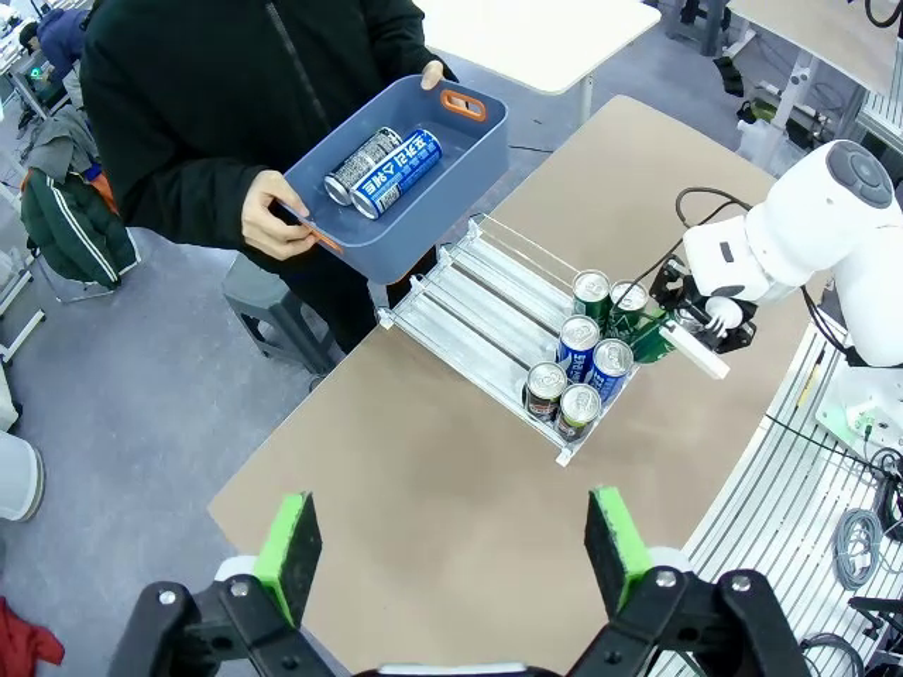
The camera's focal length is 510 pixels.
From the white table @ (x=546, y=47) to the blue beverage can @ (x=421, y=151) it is 0.75 meters.
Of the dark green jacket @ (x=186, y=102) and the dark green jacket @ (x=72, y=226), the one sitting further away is the dark green jacket @ (x=72, y=226).
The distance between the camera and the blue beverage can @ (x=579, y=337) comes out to 0.64 meters.
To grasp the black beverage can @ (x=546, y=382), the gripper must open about 0.05 meters.
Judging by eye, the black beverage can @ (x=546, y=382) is 0.64 meters from the camera.
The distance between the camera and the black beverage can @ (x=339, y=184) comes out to 0.63 meters.
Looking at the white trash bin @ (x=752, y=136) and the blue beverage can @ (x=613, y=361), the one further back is the white trash bin.
